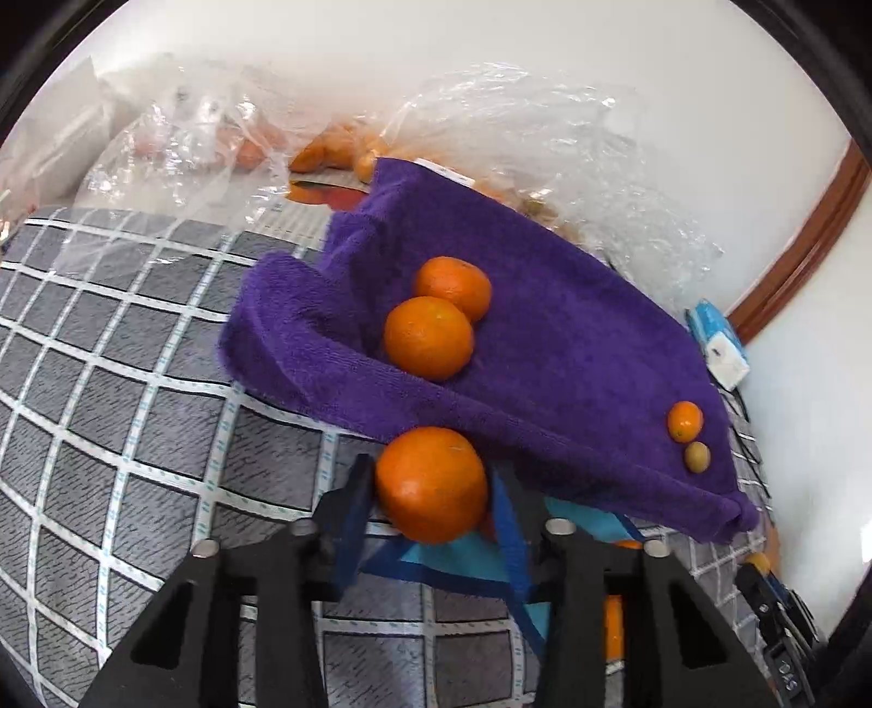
[INFO] estimated 3D distance, the purple towel at column 573, row 377 to the large orange at column 431, row 480: 145 millimeters
[INFO] the large orange at column 431, row 480 physical width: 36 millimeters
[INFO] farther of the large orange at column 431, row 480 and the purple towel: the purple towel
